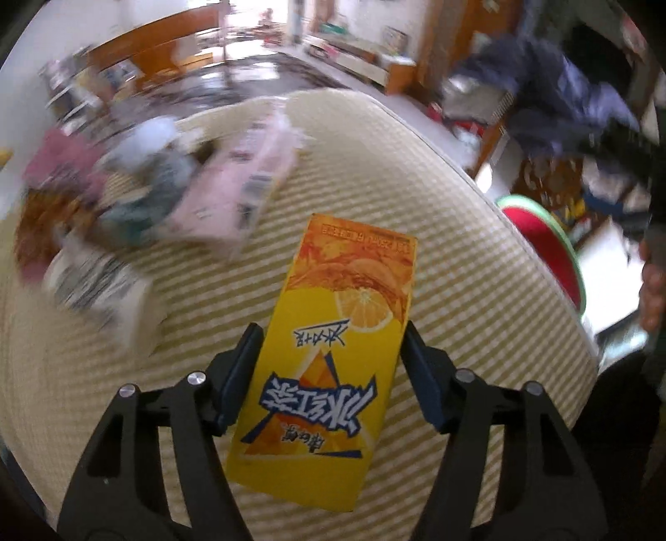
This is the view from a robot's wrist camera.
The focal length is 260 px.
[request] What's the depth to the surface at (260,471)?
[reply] 7.1 centimeters
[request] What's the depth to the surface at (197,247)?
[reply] 17.0 centimeters
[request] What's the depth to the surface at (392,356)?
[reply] 9.8 centimeters
